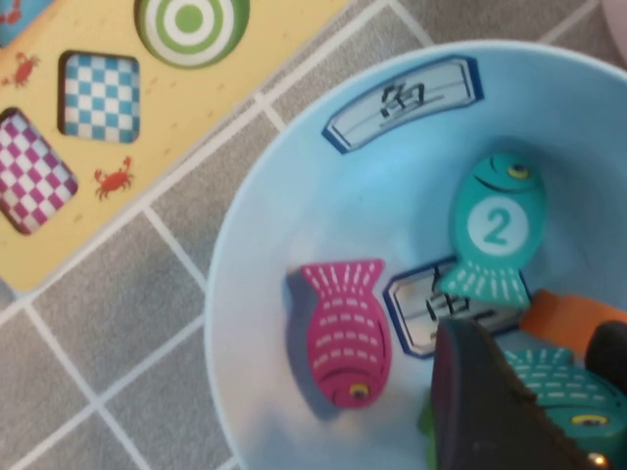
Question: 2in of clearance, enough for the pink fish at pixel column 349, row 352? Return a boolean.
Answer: True

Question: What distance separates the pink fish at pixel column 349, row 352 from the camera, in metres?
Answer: 0.161m from the camera.

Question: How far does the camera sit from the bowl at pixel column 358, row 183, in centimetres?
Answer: 17.4cm, roughly.

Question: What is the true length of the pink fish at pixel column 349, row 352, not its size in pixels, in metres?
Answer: Estimated 0.039m.

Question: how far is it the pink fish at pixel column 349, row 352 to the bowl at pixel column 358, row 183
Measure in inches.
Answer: About 1.9in apart.

